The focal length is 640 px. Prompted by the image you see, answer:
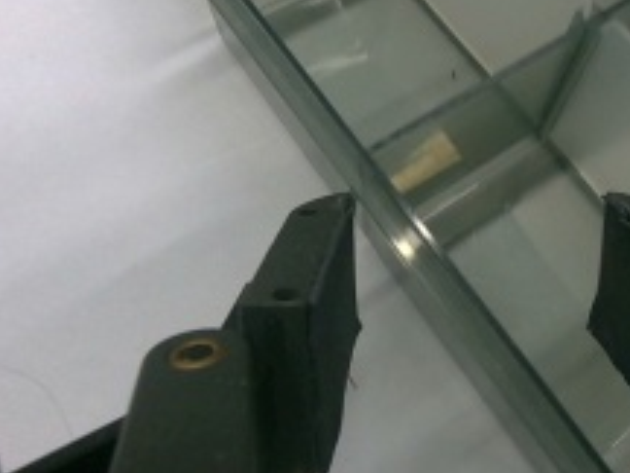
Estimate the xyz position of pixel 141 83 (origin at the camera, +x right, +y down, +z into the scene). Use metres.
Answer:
(-0.038, -0.035, 0.150)

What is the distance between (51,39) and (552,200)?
0.12 metres

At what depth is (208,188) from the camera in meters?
0.14

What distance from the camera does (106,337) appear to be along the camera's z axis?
131 mm

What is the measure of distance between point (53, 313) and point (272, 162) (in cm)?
5.1

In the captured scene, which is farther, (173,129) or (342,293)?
(173,129)

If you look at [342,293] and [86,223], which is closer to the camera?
[342,293]

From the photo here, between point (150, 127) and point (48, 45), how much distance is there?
0.03 m

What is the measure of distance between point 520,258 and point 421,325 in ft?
0.08

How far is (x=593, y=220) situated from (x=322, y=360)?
0.274 feet

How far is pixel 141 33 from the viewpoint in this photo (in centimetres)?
15.4

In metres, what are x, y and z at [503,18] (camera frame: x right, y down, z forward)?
(0.038, -0.044, 0.123)

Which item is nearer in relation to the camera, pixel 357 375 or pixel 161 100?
pixel 357 375

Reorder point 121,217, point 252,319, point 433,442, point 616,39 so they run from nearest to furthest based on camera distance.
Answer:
point 252,319 → point 616,39 → point 433,442 → point 121,217

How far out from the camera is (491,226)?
0.430ft

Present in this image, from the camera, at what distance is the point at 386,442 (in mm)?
120

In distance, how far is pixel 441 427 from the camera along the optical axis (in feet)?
0.39

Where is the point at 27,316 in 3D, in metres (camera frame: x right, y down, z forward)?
(-0.054, 0.015, 0.133)

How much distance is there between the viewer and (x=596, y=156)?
0.397 feet

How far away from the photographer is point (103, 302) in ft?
0.44

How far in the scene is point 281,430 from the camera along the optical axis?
0.07 m

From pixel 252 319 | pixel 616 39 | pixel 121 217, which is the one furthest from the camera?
pixel 121 217

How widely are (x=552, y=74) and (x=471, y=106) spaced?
20 millimetres
